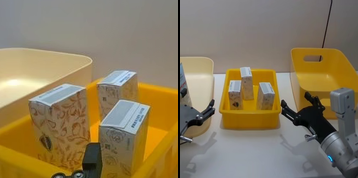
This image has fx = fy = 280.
the cartons at x=124, y=139 z-depth ... 24.7 centimeters
pixel x=126, y=159 vs pixel x=149, y=50 farther ... Pixel x=149, y=50
pixel x=136, y=83 observed depth ... 39.7 centimeters
distance from camera to pixel x=0, y=157 ... 28.1 centimeters
pixel x=167, y=20 distance from lens ... 47.7 centimeters
range pixel x=161, y=26 to pixel x=126, y=159 ... 30.7 centimeters
less depth (pixel x=173, y=153 vs pixel x=161, y=26) ... Pixel x=173, y=153
pixel x=149, y=50–the cartons at x=124, y=139 distance ... 30.4 centimeters
